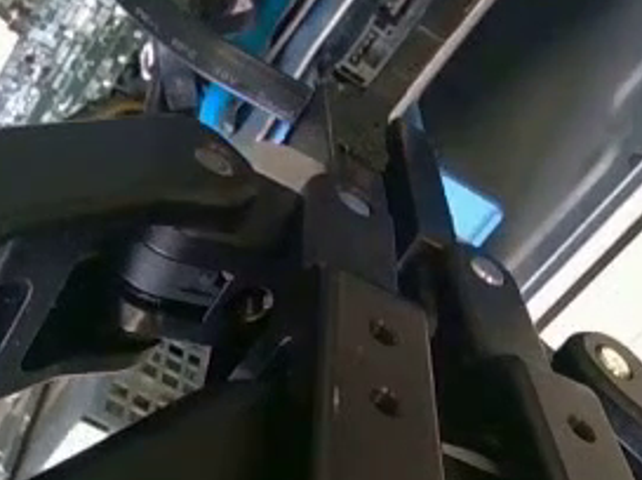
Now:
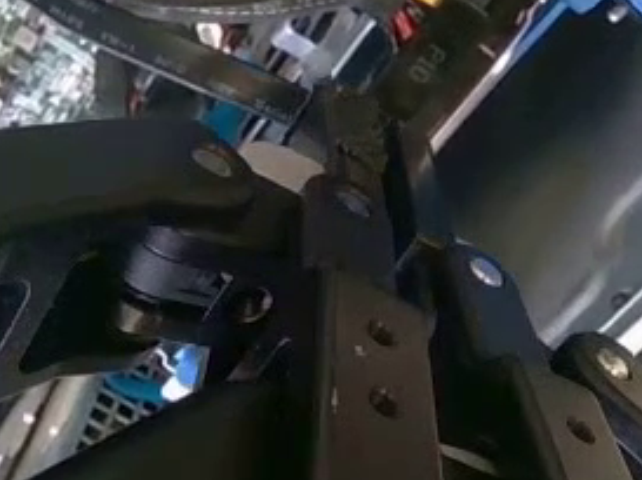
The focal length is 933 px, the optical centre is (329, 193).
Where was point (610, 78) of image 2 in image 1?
out of view
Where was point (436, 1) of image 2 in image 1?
out of view
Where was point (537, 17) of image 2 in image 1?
out of view
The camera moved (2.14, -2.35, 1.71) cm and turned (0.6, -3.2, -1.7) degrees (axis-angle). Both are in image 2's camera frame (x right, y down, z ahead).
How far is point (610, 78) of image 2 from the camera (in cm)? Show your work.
In image 1: out of view, so can't triangulate
Depth by eye ≈ 23.0 cm
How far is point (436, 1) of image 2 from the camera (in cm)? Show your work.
In image 1: out of view, so can't triangulate
Depth by eye ≈ 14.8 cm
